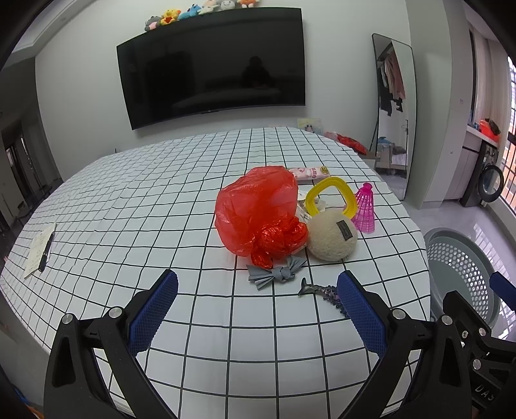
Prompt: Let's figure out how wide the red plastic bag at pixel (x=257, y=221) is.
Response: Just about 3.9 inches.

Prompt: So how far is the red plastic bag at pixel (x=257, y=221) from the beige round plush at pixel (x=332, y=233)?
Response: It's about 3.5 inches.

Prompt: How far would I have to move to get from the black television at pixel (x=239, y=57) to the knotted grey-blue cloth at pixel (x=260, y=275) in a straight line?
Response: ~55.5 inches

